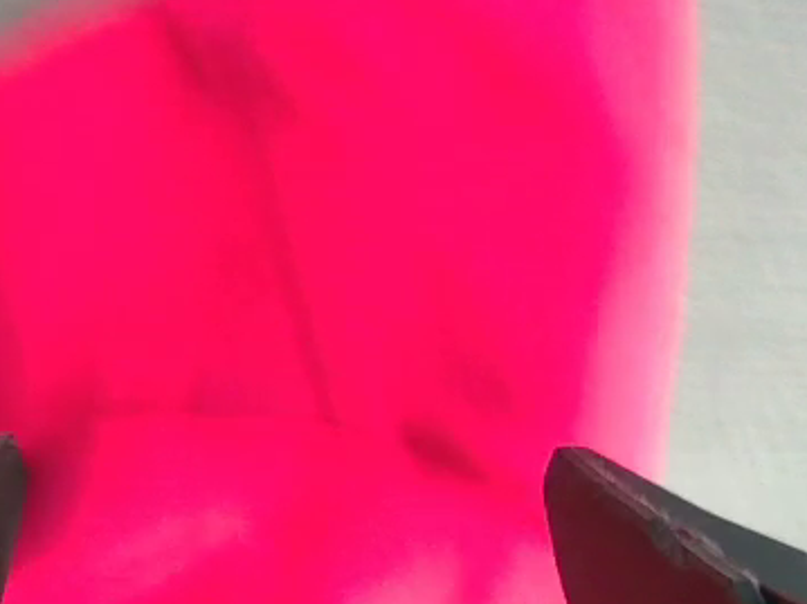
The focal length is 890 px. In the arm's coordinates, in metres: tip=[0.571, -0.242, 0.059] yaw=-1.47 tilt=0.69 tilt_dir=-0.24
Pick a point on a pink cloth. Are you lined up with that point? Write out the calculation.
Pink cloth: pixel (302, 239)
Where the gripper would land if it went straight down: (270, 424)
Gap right in the image: about 0.008 m
Gap up in the image: about 0.034 m
Image right, in the arm's axes = (cos(yaw), sin(yaw)) = (cos(-1.47), sin(-1.47)) = (0.101, -0.995)
Image up, in the arm's axes = (-sin(yaw), cos(yaw)) = (0.995, 0.101)
Move = gap right * image right + gap up * image up = 0.008 * (0.101, -0.995) + 0.034 * (0.995, 0.101) = (0.035, -0.005) m
Goal = tip + move = (0.571, -0.242) + (0.035, -0.005) = (0.606, -0.247) m
Length of the move = sqrt(0.035^2 + (-0.005)^2) = 0.035 m
Lined up (within 0.02 m)? 0.035 >= 0.02, so no
